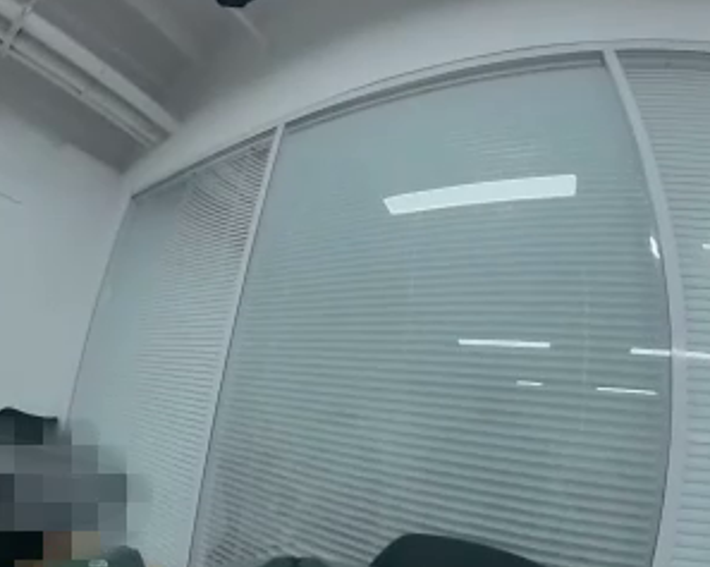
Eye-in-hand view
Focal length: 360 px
Measured in 3D, the distance from the spot at pixel (503, 281) to the spot at pixel (541, 429) is 0.314 m.
The spot at pixel (355, 517) is at a depth of 0.670 m.
From the viewpoint of this photo, the spot at pixel (280, 273) is 1.063 m away.
